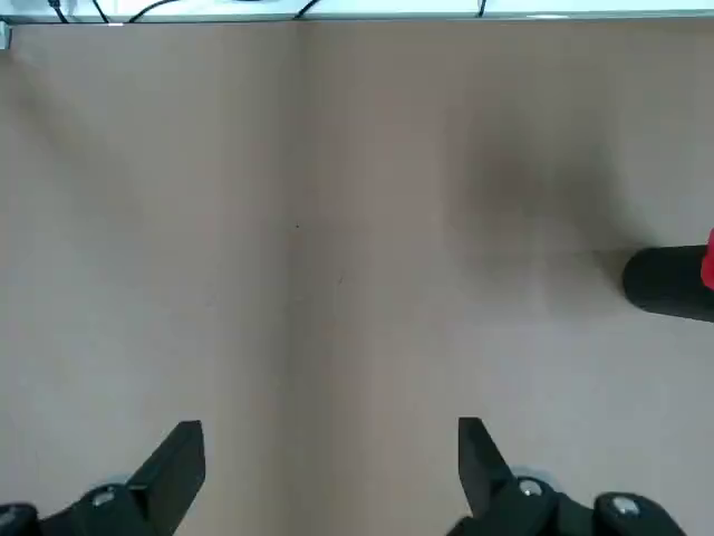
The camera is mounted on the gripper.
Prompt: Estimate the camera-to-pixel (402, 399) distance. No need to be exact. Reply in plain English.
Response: The depth is 0.64 m.

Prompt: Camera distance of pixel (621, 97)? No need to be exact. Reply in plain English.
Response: Estimated at 0.63 m.

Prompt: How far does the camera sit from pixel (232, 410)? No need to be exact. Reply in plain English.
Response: I'd say 0.64 m.

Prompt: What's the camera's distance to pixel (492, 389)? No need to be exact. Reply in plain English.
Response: Its depth is about 0.64 m.

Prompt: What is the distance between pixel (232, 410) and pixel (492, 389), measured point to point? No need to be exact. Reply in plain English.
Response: Close to 0.39 m.

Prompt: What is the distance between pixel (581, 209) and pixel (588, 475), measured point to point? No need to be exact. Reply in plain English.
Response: Somewhere around 0.39 m.

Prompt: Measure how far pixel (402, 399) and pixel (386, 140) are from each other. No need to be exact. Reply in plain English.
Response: My estimate is 0.38 m.

